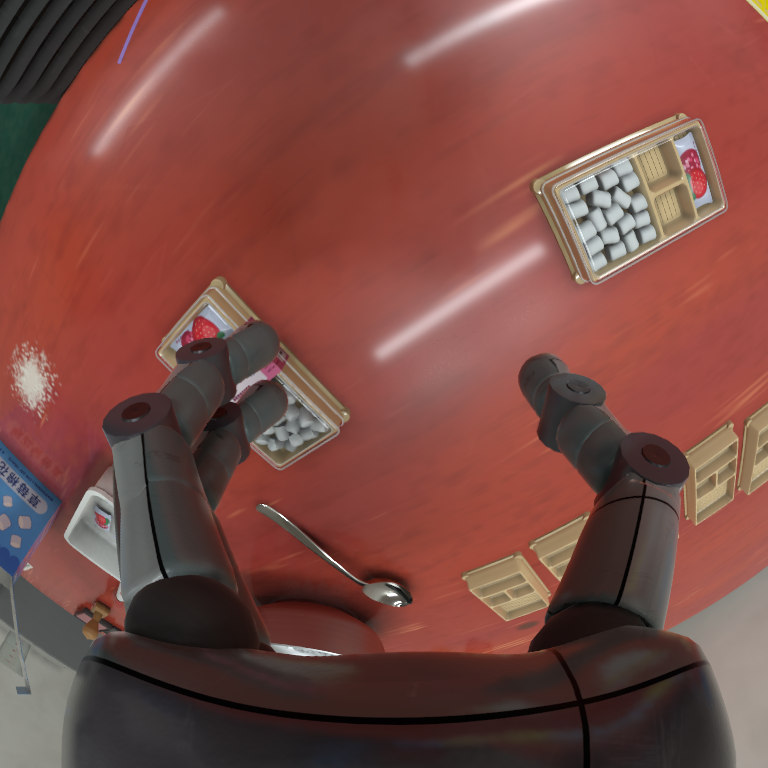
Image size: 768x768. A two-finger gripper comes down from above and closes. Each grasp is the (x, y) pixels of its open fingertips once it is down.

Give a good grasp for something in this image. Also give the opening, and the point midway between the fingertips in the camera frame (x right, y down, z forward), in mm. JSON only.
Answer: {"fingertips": [[319, 559], [351, 552]], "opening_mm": 35, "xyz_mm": [-44, 154, 313]}

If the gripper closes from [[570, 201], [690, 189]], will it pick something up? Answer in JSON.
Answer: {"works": false, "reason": "too_narrow"}

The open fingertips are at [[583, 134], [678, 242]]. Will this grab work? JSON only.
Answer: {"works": true}

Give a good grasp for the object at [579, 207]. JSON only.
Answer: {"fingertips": [[607, 124], [657, 257]]}

